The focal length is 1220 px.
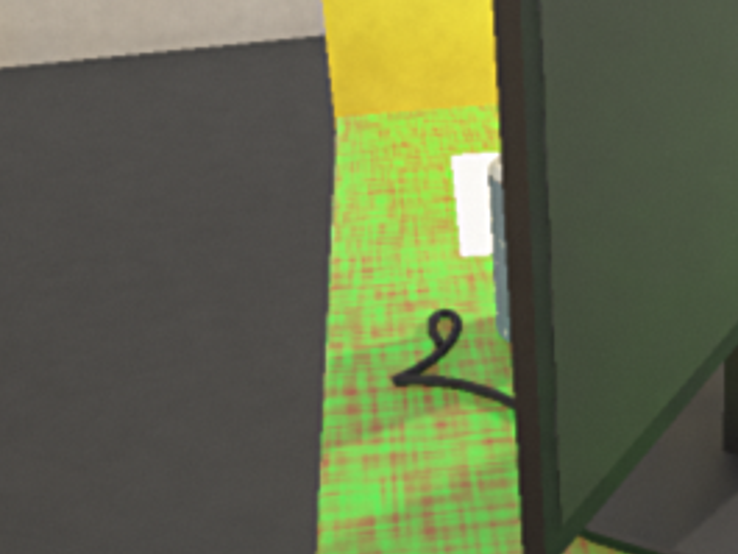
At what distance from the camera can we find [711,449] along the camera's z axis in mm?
586

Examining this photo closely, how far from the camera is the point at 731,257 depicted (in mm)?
439

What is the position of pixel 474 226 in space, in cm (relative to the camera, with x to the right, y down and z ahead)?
(7.7, -3.6, 89.2)

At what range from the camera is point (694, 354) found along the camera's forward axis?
42.6 cm

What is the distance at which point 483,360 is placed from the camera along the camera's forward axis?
0.711 meters

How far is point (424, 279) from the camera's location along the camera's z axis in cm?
81.9

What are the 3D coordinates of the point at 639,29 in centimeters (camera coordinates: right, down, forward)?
(7.7, -7.1, 34.0)

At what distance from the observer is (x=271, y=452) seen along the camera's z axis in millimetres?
1835

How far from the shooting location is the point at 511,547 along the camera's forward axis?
1.813 feet

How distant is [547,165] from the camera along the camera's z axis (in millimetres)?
310

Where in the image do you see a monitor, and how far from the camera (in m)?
(728, 54), 0.401 m
